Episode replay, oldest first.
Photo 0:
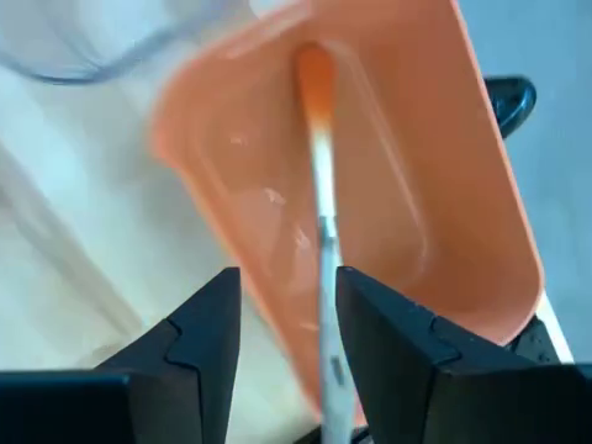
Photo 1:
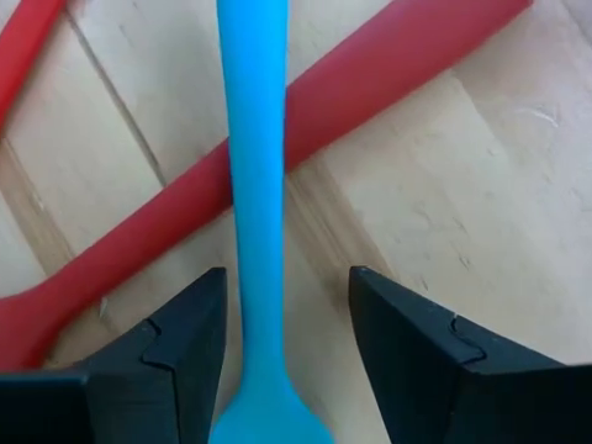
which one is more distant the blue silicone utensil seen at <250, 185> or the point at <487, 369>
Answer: The blue silicone utensil seen at <250, 185>
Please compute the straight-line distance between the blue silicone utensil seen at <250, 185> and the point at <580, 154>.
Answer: 9.2 cm
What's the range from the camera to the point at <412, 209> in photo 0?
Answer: 28.7 cm
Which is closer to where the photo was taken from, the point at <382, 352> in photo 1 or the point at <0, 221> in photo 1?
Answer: The point at <382, 352> in photo 1
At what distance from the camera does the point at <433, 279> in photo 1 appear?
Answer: 11.5 cm
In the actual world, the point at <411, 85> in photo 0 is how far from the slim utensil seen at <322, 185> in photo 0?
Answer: 7.6 cm
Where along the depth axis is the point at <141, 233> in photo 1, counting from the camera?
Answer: 10.7 cm
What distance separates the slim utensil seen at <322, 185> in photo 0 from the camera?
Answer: 22.4 cm
